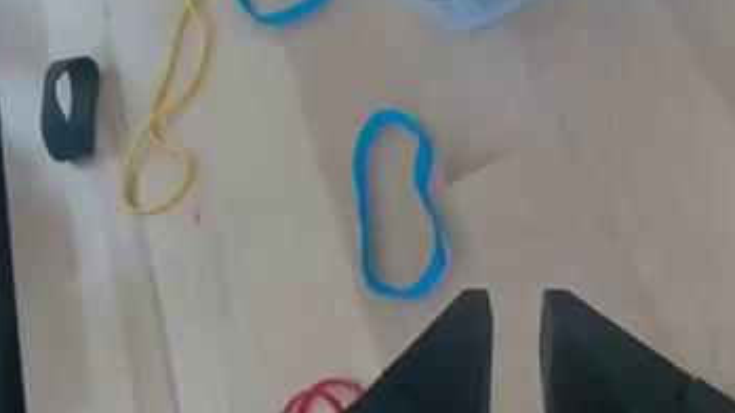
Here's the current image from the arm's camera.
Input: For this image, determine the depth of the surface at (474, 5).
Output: Estimated at 243 millimetres.
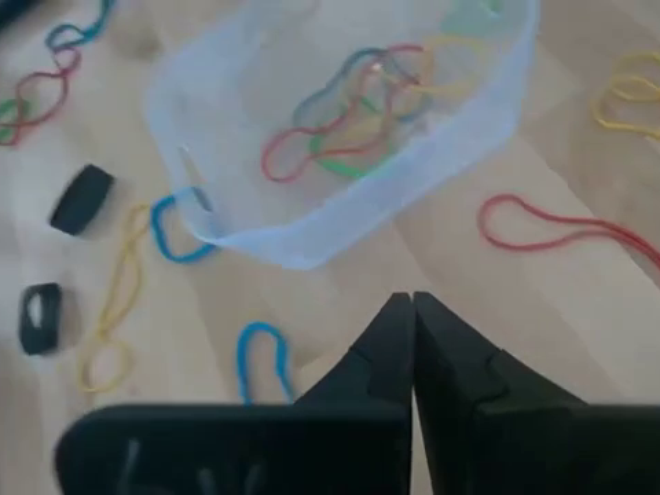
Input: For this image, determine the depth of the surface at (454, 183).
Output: Estimated at 265 millimetres.
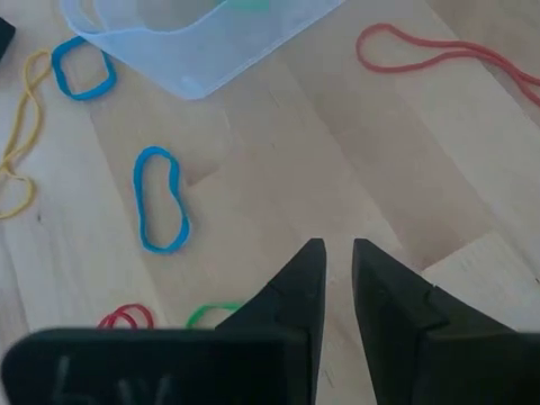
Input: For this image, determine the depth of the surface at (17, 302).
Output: Estimated at 262 millimetres.
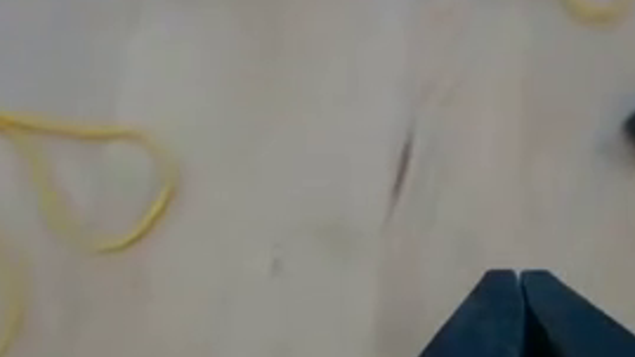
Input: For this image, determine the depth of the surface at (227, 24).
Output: Estimated at 273 millimetres.
